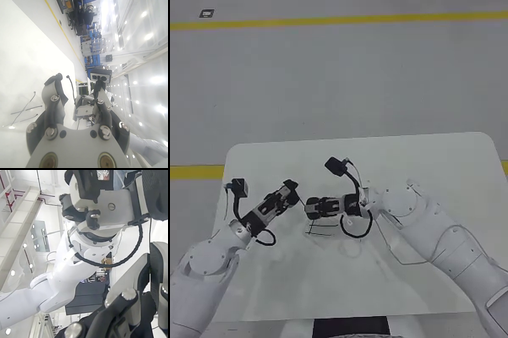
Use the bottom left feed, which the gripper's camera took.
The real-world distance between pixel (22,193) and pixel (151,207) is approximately 772 cm.
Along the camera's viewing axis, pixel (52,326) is 564 cm out.
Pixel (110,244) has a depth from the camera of 27 cm.
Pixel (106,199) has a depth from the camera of 17 cm.
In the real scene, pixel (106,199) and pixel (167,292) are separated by 13 cm, point to point.
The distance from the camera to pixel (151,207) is 15 cm.
